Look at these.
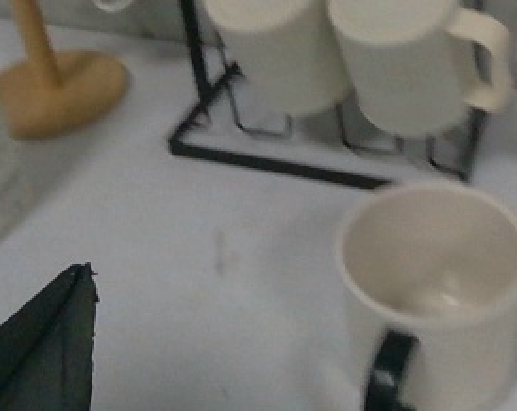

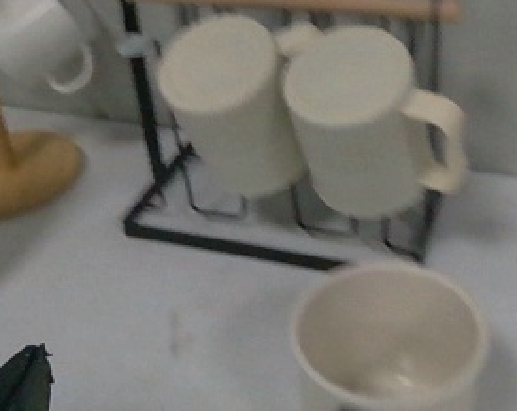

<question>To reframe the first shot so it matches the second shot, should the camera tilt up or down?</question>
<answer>up</answer>
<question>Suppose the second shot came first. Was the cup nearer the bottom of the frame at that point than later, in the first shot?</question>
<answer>yes</answer>
